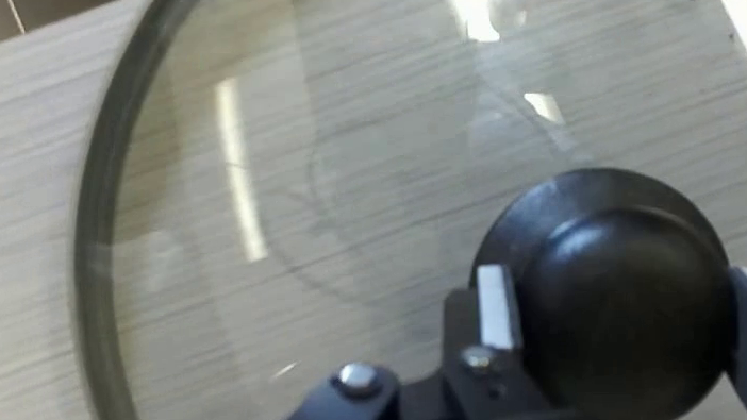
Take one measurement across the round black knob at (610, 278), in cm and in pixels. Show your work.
True size ≈ 5.6 cm
Opposite edges: (556, 175), (682, 414)
Size in the image = √((682 − 556)² + (414 − 175)²) = 270 px
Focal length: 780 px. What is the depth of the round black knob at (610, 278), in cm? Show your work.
Distance from the camera = focal length × true size ÷ size in the image = 780 × 5.6 ÷ 270 = 16.2 cm
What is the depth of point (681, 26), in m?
0.212
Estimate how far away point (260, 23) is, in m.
0.203
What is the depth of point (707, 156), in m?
0.216
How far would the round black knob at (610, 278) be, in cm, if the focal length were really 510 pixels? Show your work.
Distance from the camera = focal length × true size ÷ size in the image = 510 × 5.6 ÷ 270 = 10.6 cm
